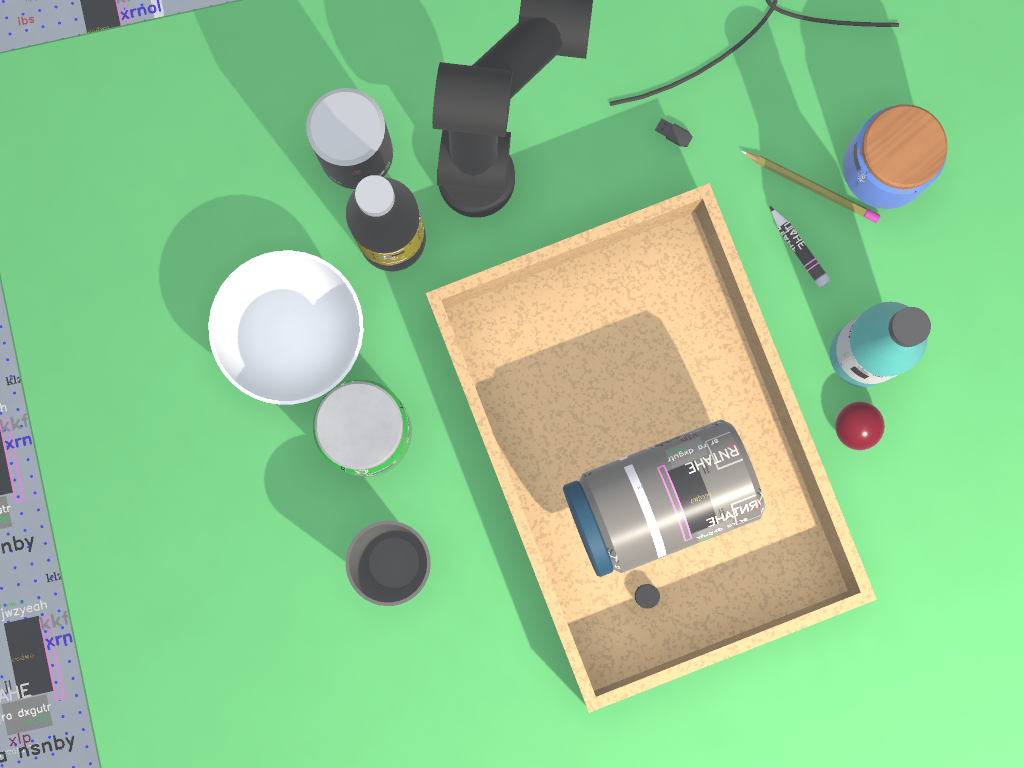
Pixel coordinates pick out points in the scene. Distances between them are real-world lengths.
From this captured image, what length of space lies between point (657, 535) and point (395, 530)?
230 millimetres

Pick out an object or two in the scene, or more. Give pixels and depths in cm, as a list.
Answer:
- USB stick [674,133]: 187.9 cm
- ball [859,425]: 182.5 cm

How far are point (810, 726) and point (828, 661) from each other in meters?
0.059

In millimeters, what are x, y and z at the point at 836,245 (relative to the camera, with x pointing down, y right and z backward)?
(-123, 288, -1880)

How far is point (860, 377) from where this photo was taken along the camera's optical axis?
180.4 cm

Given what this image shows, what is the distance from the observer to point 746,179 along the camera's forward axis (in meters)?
1.885

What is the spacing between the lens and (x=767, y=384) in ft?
6.080

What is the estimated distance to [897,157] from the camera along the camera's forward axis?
178.1 centimetres

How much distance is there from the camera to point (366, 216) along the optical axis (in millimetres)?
1684

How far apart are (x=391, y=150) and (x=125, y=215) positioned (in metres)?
0.246

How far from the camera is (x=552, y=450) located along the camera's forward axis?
1864mm

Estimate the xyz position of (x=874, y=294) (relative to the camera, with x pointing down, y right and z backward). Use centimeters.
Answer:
(-7.9, 32.1, -187.7)

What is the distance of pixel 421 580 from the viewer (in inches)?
70.21

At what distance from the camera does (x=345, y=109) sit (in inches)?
69.61

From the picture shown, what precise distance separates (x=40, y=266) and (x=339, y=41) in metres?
0.333
